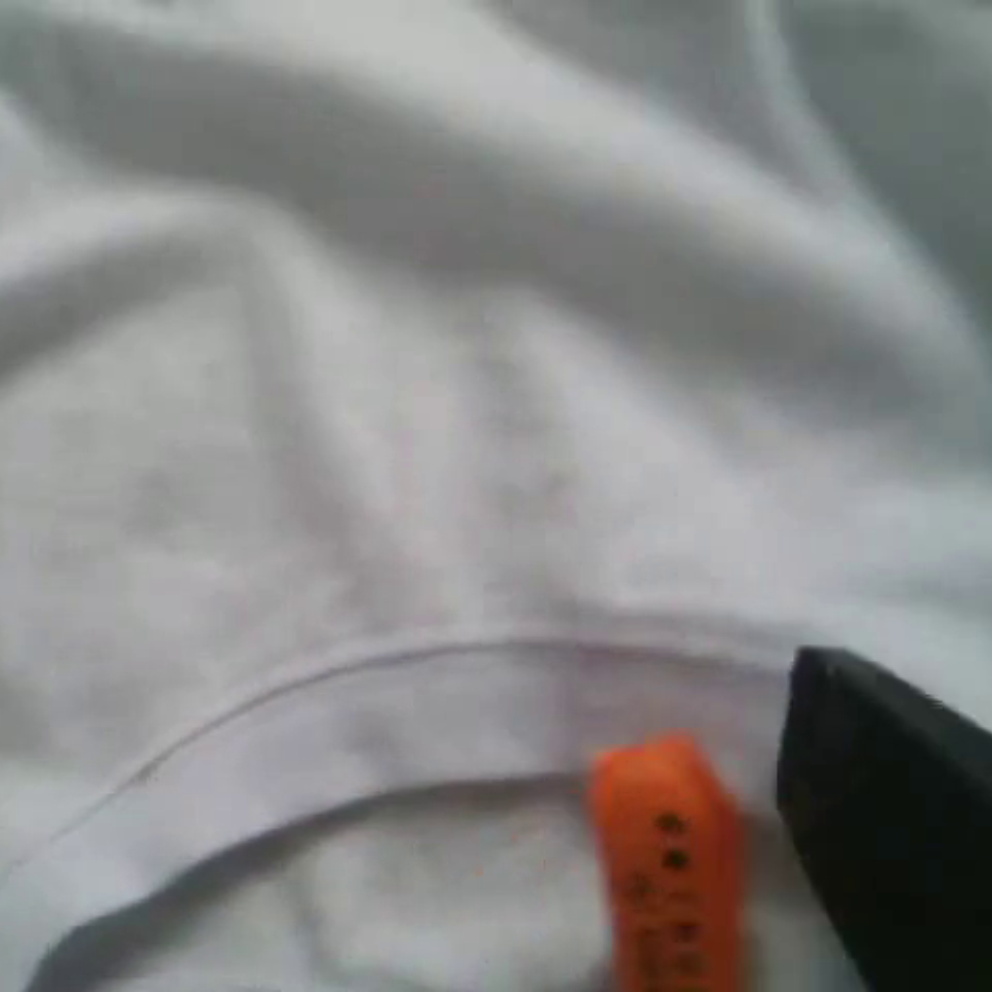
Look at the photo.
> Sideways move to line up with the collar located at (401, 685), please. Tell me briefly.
Roughly 0.2 cm to the right for the collar located at (401, 685).
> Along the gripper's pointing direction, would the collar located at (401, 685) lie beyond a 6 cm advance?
no
